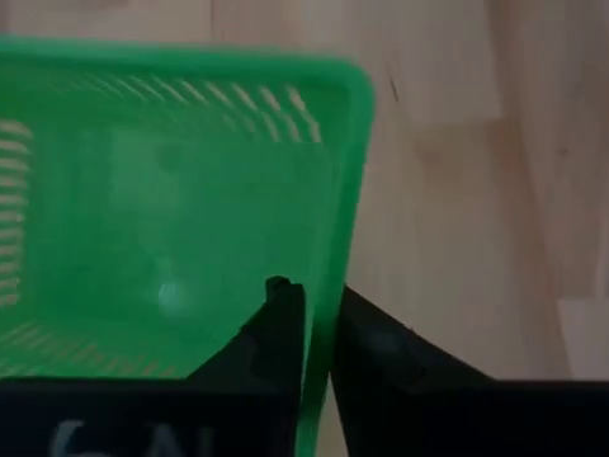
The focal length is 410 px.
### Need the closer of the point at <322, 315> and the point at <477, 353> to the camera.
the point at <322, 315>

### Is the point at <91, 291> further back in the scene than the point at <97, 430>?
yes

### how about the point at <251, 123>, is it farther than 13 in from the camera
no

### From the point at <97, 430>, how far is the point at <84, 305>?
6.1 in

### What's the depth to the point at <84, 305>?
6.6 in

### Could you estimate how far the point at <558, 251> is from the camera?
6.9 in

